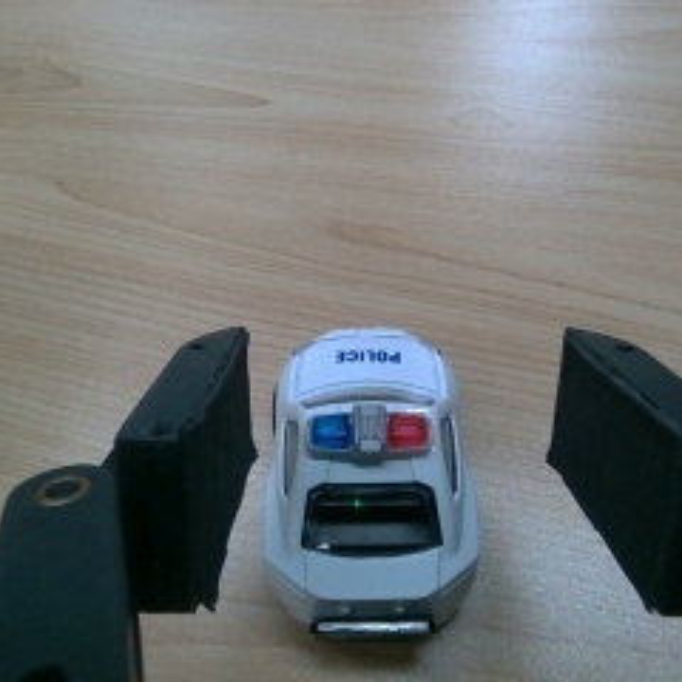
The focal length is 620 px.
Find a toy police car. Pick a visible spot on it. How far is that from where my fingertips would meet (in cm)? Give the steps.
Where the fingertips would meet: pixel (400, 376), depth ≈ 11.2 cm
Toy police car: pixel (370, 498), depth ≈ 10.8 cm
Ahead = object depth - fingertip depth = 10.8 - 11.2 = -0.4 cm
Right of the fingertips ≈ -0.5 cm
Down from the fingertips ≈ 2.1 cm
Distance = sqrt(ahead^2 + right^2 + down^2) = sqrt((-0.4)^2 + (-0.5)^2 + 2.1^2) = 2.2 cm
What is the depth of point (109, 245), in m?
0.18
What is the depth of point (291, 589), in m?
0.11
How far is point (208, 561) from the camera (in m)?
0.08
